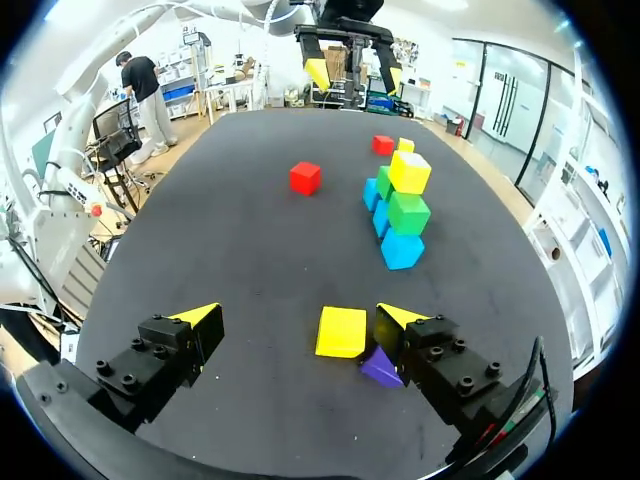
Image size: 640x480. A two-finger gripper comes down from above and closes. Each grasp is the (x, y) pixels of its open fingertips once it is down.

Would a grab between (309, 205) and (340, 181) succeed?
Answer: No

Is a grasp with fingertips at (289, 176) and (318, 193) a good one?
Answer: Yes

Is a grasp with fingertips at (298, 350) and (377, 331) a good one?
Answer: Yes

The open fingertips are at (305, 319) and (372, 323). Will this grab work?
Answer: Yes

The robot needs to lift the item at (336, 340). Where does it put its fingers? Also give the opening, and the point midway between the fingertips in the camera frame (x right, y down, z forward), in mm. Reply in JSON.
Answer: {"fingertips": [[309, 367], [367, 311]], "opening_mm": 63, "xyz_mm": [25, 78, 141]}

